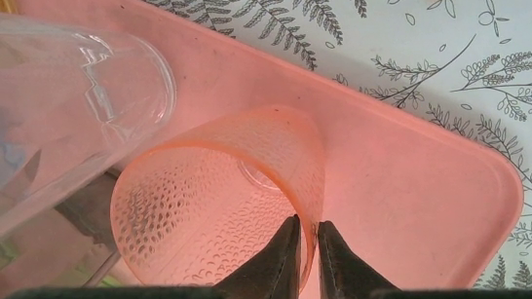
[INFO] lateral move to align with the tray located at (419, 174): right by 6.2 cm
[INFO] end effector approach offset of the tray located at (419, 174): 6.1 cm
